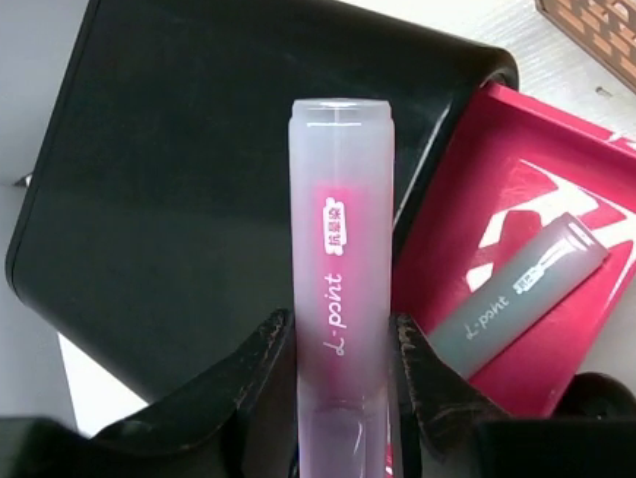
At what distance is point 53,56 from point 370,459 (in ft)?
1.427

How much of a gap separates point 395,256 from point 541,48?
0.748ft

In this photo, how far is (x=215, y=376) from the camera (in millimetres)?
100

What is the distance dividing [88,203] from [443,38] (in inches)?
6.76

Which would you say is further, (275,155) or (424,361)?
(275,155)

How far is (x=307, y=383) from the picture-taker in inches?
5.56

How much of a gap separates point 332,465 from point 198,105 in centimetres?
15.6

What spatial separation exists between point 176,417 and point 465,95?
147 millimetres

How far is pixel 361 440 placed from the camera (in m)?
0.143

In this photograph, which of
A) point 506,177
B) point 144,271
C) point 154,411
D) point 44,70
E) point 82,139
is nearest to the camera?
point 154,411

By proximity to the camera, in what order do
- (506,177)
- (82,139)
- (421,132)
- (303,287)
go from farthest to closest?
(82,139) > (506,177) > (421,132) > (303,287)

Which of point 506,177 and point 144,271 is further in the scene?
point 144,271

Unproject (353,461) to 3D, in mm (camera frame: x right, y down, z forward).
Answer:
(9, 57, 144)

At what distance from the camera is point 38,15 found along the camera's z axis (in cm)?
42.1

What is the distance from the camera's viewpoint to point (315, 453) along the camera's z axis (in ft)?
0.477

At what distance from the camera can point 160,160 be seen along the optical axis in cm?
24.9

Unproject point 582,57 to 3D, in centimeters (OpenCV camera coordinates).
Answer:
(15.9, -10.9, 33.6)

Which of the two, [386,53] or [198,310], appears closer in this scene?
[386,53]

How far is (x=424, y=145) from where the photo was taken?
19.0 cm

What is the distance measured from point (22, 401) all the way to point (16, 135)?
0.249 m

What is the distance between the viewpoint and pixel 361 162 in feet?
0.425

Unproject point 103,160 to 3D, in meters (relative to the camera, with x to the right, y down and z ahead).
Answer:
(-0.096, -0.035, 0.266)

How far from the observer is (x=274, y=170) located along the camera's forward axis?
8.65 inches
